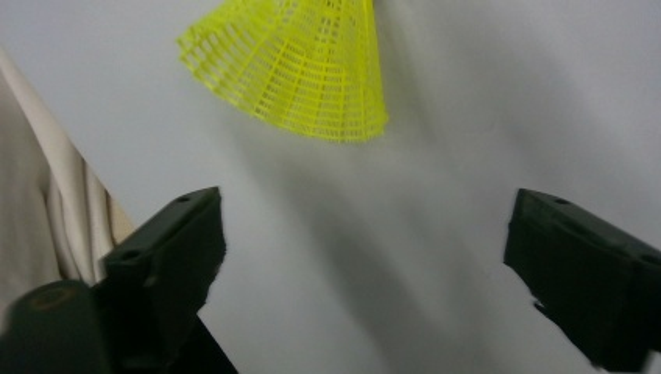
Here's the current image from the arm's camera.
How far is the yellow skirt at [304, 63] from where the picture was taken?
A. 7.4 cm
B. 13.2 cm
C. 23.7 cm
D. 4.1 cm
B
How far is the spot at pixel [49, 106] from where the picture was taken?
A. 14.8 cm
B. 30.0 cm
A
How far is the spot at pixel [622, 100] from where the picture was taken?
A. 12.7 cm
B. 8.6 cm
A
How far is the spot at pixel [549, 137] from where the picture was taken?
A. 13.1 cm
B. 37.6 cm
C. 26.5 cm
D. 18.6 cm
A
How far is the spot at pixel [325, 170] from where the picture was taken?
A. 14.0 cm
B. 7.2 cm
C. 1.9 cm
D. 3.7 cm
A
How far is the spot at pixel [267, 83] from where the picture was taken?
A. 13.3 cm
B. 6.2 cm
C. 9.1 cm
A
